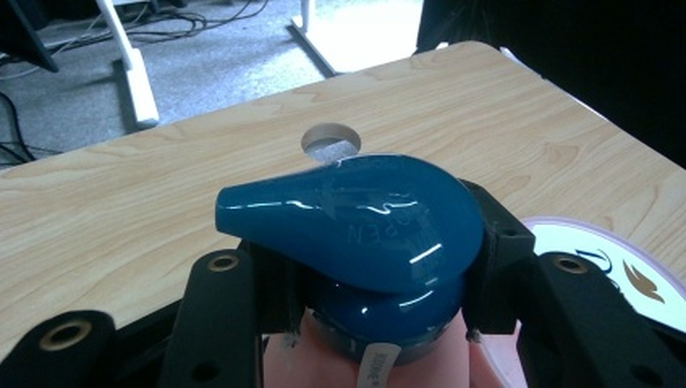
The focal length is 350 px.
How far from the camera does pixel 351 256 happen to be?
0.068 meters

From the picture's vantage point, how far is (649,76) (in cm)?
89.3

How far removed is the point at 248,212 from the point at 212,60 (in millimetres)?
1593

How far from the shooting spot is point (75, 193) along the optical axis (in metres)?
0.251

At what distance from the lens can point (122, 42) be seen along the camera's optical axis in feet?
4.172

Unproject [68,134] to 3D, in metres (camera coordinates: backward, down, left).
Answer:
(-1.157, -0.198, 0.912)

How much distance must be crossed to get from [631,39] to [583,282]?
1153 mm

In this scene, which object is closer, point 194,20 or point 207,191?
point 207,191

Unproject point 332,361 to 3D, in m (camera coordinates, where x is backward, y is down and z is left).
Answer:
(-0.077, 0.037, 0.002)

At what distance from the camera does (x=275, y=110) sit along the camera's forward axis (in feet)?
1.054

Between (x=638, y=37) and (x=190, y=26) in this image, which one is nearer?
(x=638, y=37)

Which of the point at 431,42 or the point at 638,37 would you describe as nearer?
the point at 638,37

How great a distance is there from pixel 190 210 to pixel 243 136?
0.272ft

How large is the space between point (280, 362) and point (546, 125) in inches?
13.04

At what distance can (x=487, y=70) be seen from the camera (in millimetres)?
381

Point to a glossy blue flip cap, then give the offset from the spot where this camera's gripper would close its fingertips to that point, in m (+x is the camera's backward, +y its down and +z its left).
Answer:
(356, 220), offset (0.045, -0.002, 0.007)

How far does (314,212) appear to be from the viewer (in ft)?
0.230

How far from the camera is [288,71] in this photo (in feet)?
4.700
